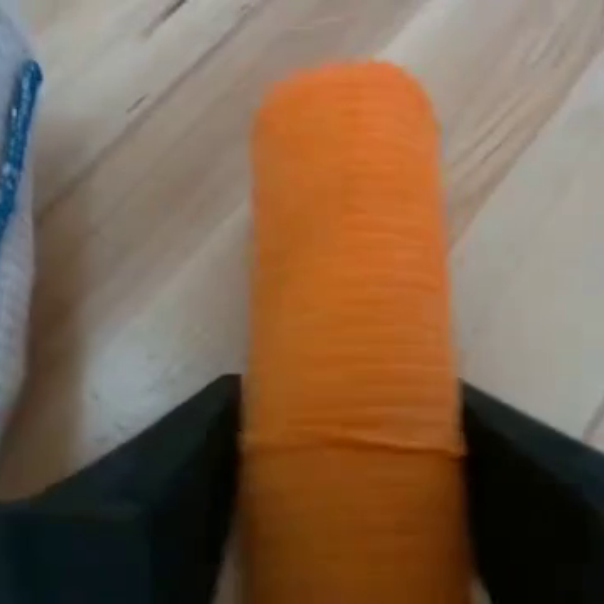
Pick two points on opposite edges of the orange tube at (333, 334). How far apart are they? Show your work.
Physical size ≈ 3.2 cm
Edge pixels: (250, 336), (450, 332)
Size in the image = √((450 − 250)² + (336 − 332)²) = 200 px
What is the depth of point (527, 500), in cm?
7.0
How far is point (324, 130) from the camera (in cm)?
9.1
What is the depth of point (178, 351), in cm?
9.7
